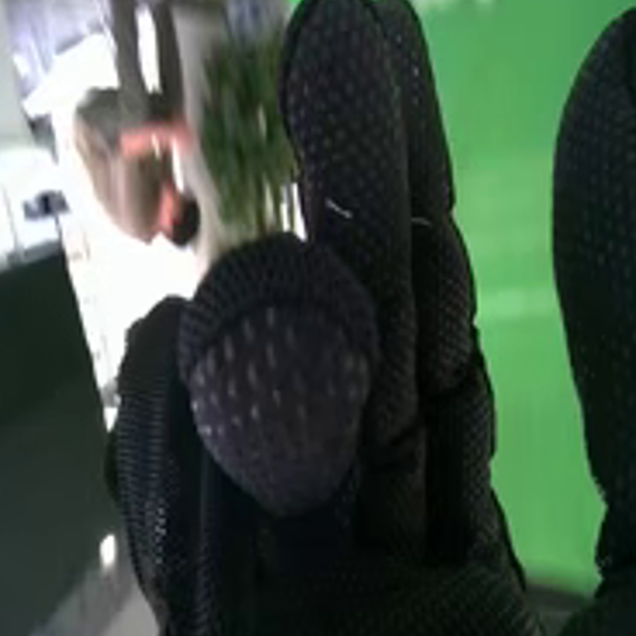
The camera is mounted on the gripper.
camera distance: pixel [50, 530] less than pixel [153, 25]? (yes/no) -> Yes.
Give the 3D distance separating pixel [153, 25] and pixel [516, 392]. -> 2.08 meters.
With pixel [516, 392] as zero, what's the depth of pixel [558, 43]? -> -0.21 meters.
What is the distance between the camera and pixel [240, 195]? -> 2.92 meters.
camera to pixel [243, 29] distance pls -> 2.77 meters.
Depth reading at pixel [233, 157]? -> 2.89 meters.
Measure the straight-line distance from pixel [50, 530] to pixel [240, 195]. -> 2.33 meters.
